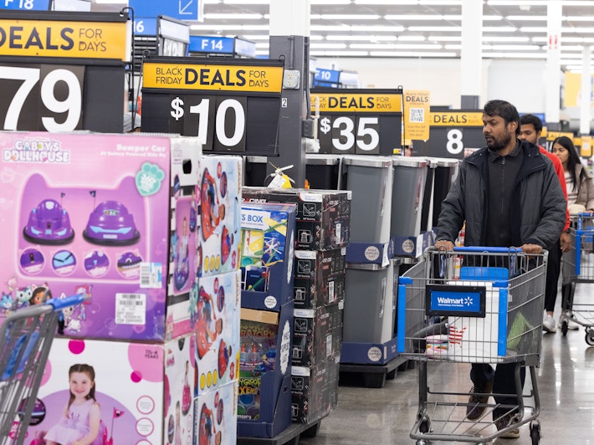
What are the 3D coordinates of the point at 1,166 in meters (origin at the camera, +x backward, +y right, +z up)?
(-3.13, -0.91, 0.17)

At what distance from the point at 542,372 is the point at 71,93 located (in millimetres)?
4521

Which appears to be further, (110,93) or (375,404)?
(375,404)

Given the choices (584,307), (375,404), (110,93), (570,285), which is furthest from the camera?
(584,307)

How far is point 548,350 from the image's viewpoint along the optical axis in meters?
8.35

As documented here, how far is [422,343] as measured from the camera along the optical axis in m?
4.85

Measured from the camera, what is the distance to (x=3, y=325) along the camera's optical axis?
8.00 ft

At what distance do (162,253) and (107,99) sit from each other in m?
1.32

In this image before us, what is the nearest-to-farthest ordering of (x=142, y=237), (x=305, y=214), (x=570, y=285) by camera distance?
(x=142, y=237) → (x=305, y=214) → (x=570, y=285)

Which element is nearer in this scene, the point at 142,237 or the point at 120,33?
the point at 142,237

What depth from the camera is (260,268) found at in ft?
15.8

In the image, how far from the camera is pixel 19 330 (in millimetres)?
2565

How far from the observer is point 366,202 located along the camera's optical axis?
261 inches

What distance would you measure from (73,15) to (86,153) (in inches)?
54.6

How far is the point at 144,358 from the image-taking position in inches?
120

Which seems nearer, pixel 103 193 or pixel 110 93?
pixel 103 193

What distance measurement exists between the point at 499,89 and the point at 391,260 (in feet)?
87.0

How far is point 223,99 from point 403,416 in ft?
7.00

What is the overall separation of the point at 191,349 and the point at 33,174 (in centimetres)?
75

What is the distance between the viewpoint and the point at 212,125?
232 inches

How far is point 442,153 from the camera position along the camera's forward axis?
41.2 ft

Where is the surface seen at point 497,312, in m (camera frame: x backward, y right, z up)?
(-4.62, 0.91, -0.41)

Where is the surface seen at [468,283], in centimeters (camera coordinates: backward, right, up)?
(-467, 79, -28)
